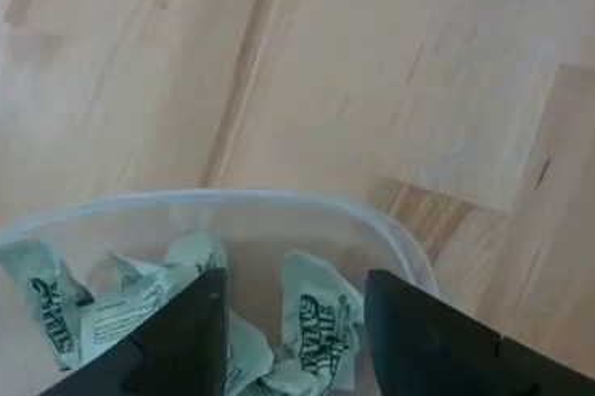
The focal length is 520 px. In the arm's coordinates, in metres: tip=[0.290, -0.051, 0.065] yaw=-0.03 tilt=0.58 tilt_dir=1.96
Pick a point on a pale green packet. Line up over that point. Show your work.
Pale green packet: at (58, 298)
Spot straight below the gripper: (329, 292)
Gap right in the picture ≈ -0.086 m
Gap up in the picture ≈ -0.003 m
Picture right, in the arm's axes = (cos(yaw), sin(yaw)) = (cos(-0.03), sin(-0.03)) = (1.000, -0.030)
Picture up, in the arm's axes = (-sin(yaw), cos(yaw)) = (0.030, 1.000)
Move = gap right × picture right + gap up × picture up = -0.086 × (1.000, -0.030) + (-0.003) × (0.030, 1.000) = (-0.086, 0.000) m
Target = tip + move = (0.290, -0.051) + (-0.086, 0.000) = (0.204, -0.051) m
Length of the move = √((-0.086)² + 0.000²) = 0.086 m
Lined up already (within 0.02 m)? 0.086 ≥ 0.02, so no
